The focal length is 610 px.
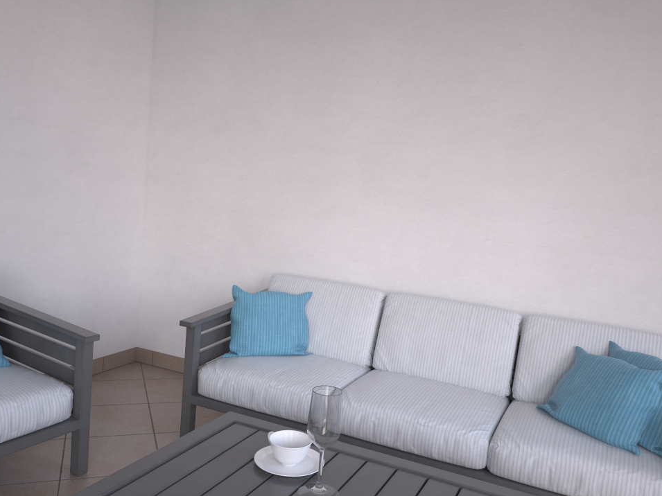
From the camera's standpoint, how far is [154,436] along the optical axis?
2.95 metres

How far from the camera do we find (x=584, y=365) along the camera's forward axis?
2523 millimetres

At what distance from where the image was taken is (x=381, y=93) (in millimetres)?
3238

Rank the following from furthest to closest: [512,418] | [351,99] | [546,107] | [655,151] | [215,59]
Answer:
[215,59] > [351,99] > [546,107] > [655,151] > [512,418]

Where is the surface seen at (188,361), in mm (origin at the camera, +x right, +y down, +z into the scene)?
(-662, 531, 2856)

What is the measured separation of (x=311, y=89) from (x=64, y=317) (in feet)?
6.21

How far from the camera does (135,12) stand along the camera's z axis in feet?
12.0

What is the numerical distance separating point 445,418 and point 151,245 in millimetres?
2313

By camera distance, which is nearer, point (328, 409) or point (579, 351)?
point (328, 409)

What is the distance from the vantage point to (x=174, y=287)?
3.89m

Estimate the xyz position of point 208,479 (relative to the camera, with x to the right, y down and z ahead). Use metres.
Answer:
(-0.33, 0.62, 1.65)

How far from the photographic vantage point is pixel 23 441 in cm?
227

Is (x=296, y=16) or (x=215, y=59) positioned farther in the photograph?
(x=215, y=59)

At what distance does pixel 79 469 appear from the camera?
2.51 meters

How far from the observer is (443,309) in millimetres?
2960

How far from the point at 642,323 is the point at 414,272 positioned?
108cm

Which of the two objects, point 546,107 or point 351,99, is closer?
point 546,107

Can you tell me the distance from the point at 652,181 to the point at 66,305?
308cm

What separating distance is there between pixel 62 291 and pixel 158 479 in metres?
2.13

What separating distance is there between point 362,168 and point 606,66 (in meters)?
1.25

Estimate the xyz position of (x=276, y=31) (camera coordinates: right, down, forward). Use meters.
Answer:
(-0.31, -1.23, 3.47)

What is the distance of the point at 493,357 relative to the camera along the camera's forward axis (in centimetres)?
280

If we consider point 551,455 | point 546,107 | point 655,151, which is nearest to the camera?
point 551,455
